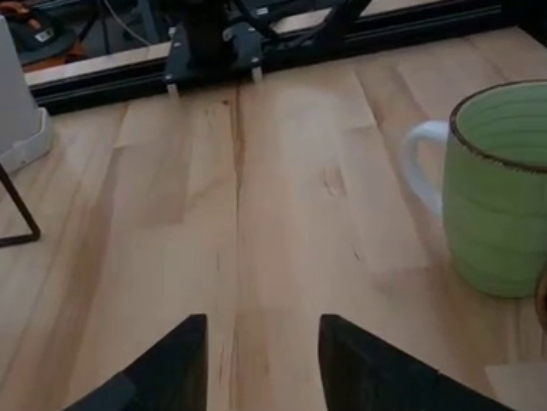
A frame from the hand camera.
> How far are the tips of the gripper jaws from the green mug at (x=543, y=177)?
About 17 centimetres
